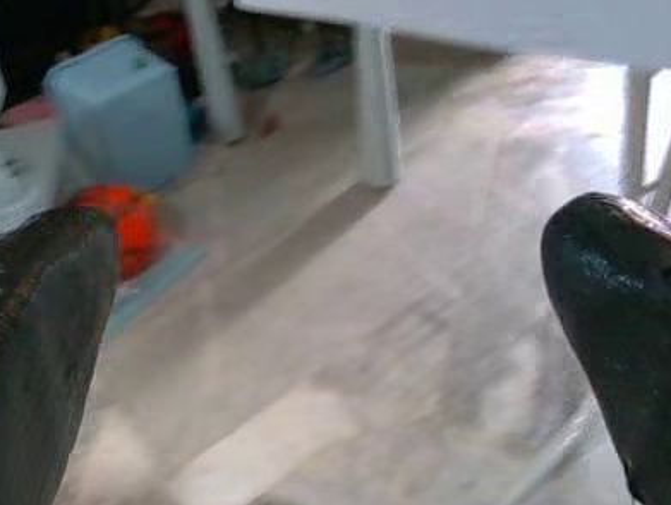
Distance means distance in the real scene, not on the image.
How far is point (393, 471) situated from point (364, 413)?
0.099 metres

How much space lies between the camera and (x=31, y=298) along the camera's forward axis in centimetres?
6.9

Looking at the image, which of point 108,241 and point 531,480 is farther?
point 531,480

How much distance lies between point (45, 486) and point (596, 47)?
0.300m

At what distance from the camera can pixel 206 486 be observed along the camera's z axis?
97.2cm

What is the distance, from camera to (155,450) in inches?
40.28

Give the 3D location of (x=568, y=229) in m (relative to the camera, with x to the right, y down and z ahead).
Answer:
(0.032, -0.003, 0.099)

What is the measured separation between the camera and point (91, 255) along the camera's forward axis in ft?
0.289

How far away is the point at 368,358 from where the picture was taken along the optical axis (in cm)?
110.3

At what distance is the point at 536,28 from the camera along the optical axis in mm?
322

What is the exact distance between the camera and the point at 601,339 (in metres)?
0.091

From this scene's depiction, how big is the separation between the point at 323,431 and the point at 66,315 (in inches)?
38.10

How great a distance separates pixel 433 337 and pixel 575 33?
32.91 inches

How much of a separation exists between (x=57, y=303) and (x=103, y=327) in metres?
0.023

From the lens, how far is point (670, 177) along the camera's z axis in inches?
32.12

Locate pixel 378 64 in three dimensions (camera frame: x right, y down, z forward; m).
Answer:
(0.077, -0.347, 1.275)

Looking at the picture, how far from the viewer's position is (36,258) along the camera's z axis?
2.94 inches

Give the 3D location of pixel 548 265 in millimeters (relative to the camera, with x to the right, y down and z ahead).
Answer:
(31, 2, 106)

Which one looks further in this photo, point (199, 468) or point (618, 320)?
point (199, 468)

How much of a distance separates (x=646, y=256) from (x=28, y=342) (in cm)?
6.8
